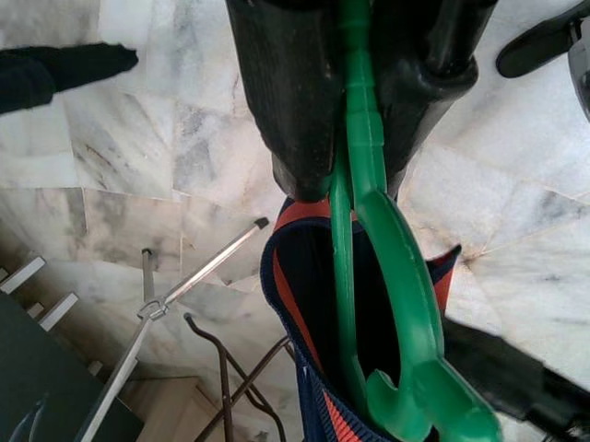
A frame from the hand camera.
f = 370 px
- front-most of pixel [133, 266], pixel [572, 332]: pixel [572, 332]
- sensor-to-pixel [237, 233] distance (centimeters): 108.3
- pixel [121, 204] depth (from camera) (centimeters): 111.8
